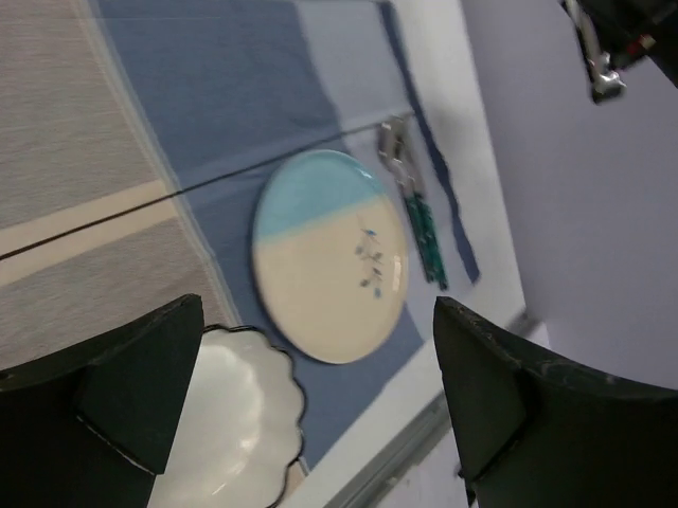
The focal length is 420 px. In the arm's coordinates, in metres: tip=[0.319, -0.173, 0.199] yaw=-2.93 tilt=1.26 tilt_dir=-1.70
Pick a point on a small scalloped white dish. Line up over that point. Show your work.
Small scalloped white dish: at (236, 445)
Spot straight below the gripper: (127, 325)
Gap right in the image ≈ 0.089 m
Gap up in the image ≈ -0.086 m
Image right, in the arm's axes = (cos(yaw), sin(yaw)) = (cos(-2.93), sin(-2.93)) = (-0.978, -0.210)
Image up, in the arm's axes = (-sin(yaw), cos(yaw)) = (0.210, -0.978)
Move = gap right × image right + gap up × image up = 0.089 × (-0.978, -0.210) + (-0.086) × (0.210, -0.978) = (-0.105, 0.065) m
Target = tip + move = (0.319, -0.173) + (-0.105, 0.065) = (0.214, -0.108) m
Length of the move = √((-0.105)² + 0.065²) = 0.123 m
Lined up to begin with (within 0.02 m)? 0.123 ≥ 0.02, so no
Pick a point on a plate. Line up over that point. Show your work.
Plate: at (328, 238)
Spot straight below the gripper: (127, 325)
Gap right in the image ≈ 0.178 m
Gap up in the image ≈ 0.093 m
Image right, in the arm's axes = (cos(yaw), sin(yaw)) = (cos(-2.93), sin(-2.93)) = (-0.978, -0.210)
Image up, in the arm's axes = (-sin(yaw), cos(yaw)) = (0.210, -0.978)
Move = gap right × image right + gap up × image up = 0.178 × (-0.978, -0.210) + 0.093 × (0.210, -0.978) = (-0.155, -0.128) m
Target = tip + move = (0.319, -0.173) + (-0.155, -0.128) = (0.164, -0.301) m
Length of the move = √((-0.155)² + (-0.128)²) = 0.201 m
Lined up to begin with (within 0.02 m)? 0.201 ≥ 0.02, so no
